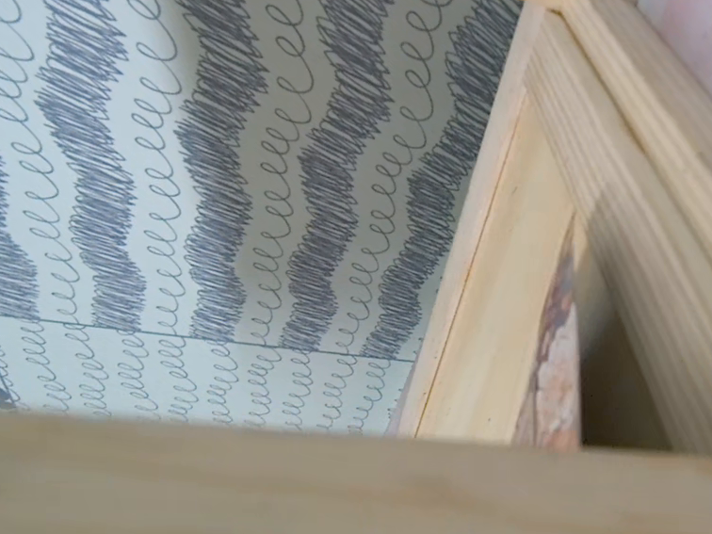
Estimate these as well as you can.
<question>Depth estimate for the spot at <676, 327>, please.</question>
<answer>3.5in, roughly.</answer>
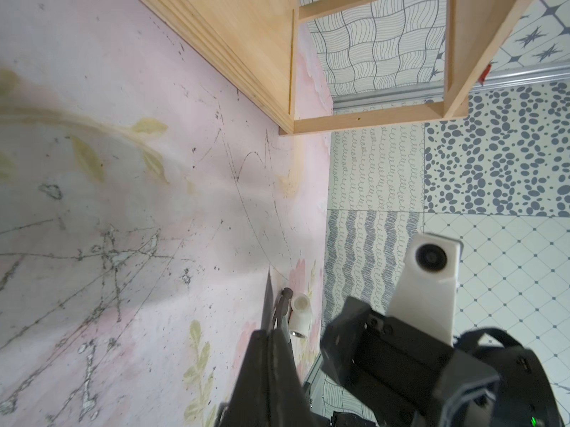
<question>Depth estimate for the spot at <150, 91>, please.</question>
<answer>6.1in, roughly.</answer>
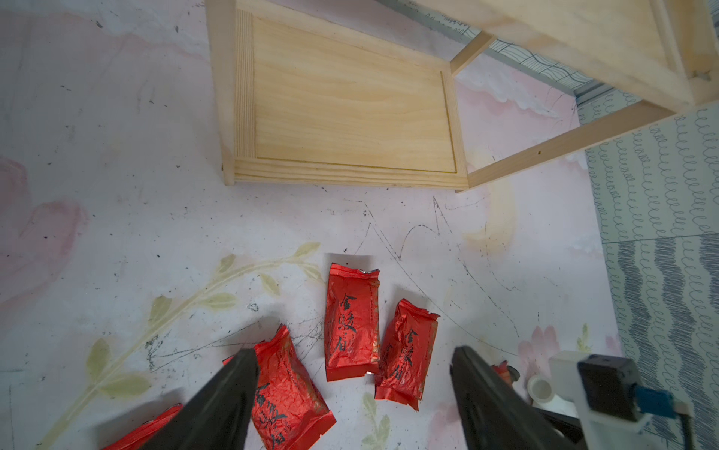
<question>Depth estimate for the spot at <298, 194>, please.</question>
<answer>10.5in, roughly.</answer>
